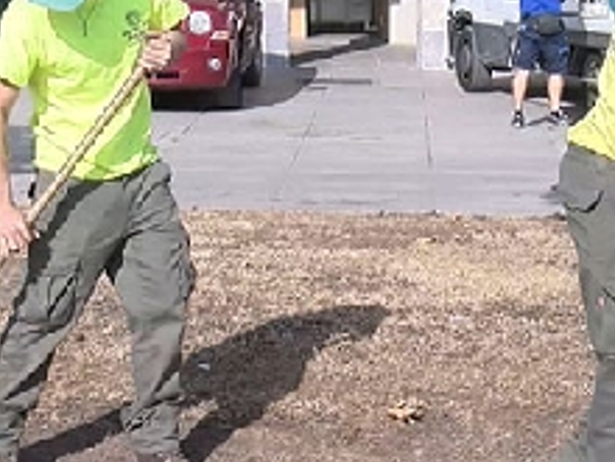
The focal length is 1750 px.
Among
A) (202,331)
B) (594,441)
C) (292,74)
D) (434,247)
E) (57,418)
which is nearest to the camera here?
(594,441)

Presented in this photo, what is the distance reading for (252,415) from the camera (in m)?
6.39

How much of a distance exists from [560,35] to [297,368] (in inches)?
400

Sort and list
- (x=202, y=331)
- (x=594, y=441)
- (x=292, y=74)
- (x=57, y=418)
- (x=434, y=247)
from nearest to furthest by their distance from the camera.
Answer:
(x=594, y=441) → (x=57, y=418) → (x=202, y=331) → (x=434, y=247) → (x=292, y=74)

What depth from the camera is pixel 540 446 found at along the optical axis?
5977mm

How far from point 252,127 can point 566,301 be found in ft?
28.7

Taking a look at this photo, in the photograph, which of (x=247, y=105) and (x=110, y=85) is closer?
(x=110, y=85)

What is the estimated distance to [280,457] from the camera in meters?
5.90

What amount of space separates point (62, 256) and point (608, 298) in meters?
1.69

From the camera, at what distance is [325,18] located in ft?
91.1

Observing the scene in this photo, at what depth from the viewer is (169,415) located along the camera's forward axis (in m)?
5.55

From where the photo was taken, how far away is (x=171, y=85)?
58.1ft

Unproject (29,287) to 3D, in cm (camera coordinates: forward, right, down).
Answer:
(540, -84, 17)

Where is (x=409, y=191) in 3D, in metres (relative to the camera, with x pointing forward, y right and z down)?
(12.33, 0.72, -0.28)

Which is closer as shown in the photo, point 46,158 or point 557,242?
point 46,158

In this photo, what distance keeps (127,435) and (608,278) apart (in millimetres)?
1937

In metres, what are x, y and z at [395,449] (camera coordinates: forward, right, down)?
(5.97, 0.30, 0.75)

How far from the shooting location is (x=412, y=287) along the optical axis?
28.0 ft

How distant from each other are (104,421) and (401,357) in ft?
4.54

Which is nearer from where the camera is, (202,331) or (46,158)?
(46,158)

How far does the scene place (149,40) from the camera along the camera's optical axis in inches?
214

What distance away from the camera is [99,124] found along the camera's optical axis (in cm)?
523

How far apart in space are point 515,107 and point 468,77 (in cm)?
373
